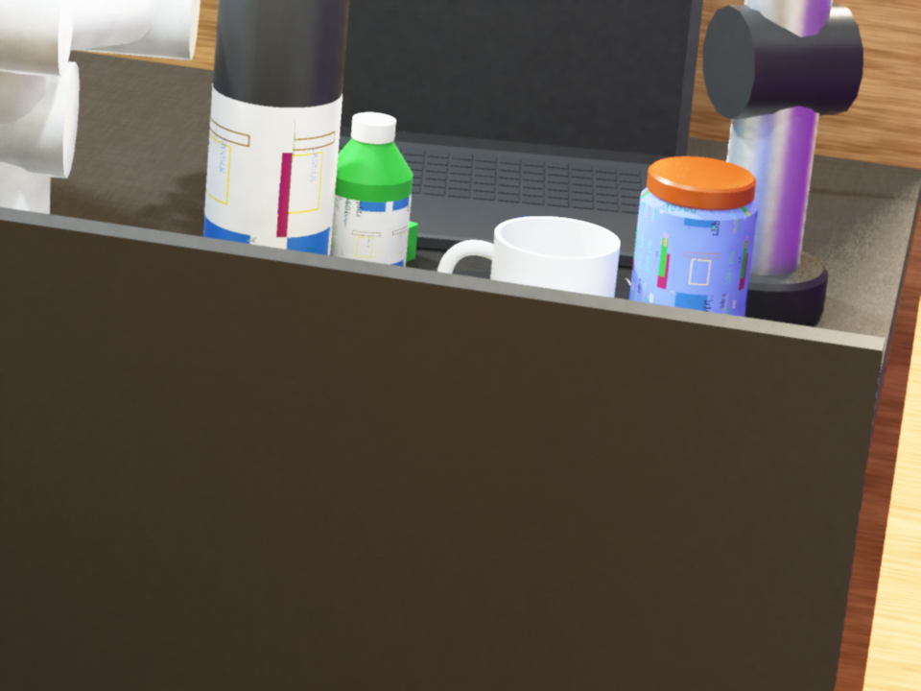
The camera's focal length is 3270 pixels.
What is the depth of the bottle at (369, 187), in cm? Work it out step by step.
Real size: about 5.3 cm
Edge pixels: (335, 185), (410, 191)
Apparent size = sqrt((410 - 335)^2 + (191 - 185)^2) = 75 px
Distance = focal length * real size / apparent size = 3270 * 5.3 / 75 = 231.1 cm
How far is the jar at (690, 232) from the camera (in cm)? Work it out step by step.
Real size: about 7.7 cm
Edge pixels: (637, 226), (753, 240)
Apparent size = sqrt((753 - 637)^2 + (240 - 226)^2) = 117 px
Distance = focal length * real size / apparent size = 3270 * 7.7 / 117 = 215.2 cm
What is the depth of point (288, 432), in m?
1.769
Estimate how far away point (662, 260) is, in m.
2.163
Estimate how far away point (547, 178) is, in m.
2.553
